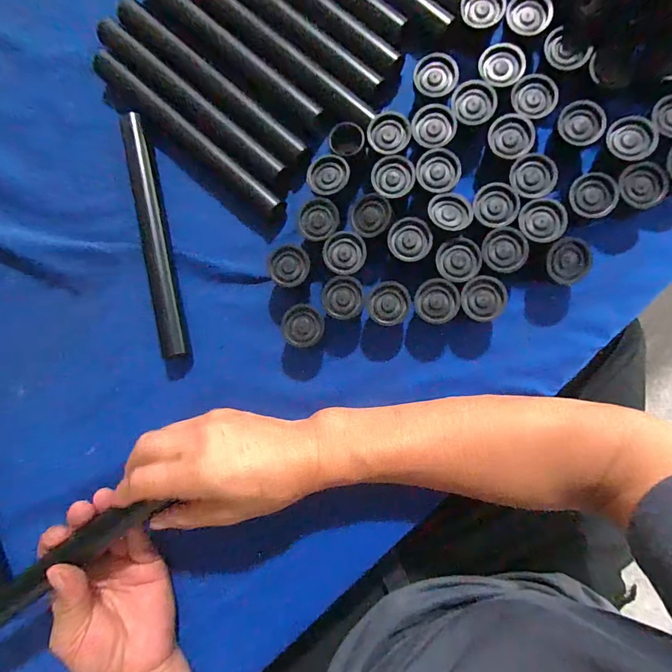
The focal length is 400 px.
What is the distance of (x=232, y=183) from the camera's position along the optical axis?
35.8cm

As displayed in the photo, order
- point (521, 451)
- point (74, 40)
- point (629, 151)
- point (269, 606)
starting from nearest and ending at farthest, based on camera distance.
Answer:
point (521, 451) < point (629, 151) < point (269, 606) < point (74, 40)

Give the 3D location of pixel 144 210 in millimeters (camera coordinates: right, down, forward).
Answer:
(-169, -111, 363)

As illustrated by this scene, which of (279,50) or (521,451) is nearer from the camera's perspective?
(521,451)

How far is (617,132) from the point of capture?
30.4 cm

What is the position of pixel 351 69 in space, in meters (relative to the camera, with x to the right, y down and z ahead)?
(0.014, -0.227, 0.344)

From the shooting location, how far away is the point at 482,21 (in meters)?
0.323

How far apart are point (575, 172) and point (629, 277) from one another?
100mm

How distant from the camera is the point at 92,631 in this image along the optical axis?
0.296 metres

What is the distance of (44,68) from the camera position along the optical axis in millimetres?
424

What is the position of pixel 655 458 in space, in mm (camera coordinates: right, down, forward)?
(198, 76, 237)

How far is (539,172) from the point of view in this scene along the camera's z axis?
1.018 feet

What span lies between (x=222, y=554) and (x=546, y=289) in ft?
1.167

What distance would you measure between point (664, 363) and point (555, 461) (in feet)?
2.975

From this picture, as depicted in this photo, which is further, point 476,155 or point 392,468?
point 476,155

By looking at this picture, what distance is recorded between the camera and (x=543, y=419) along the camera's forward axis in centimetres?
26.7

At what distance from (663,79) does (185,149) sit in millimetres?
394

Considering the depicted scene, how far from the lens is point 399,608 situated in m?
0.380

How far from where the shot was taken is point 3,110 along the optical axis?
413mm

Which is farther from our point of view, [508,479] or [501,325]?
[501,325]

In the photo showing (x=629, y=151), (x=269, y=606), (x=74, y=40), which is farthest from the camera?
(x=74, y=40)

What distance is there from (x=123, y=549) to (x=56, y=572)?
0.048 meters

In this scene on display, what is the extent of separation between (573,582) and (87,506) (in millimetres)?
438
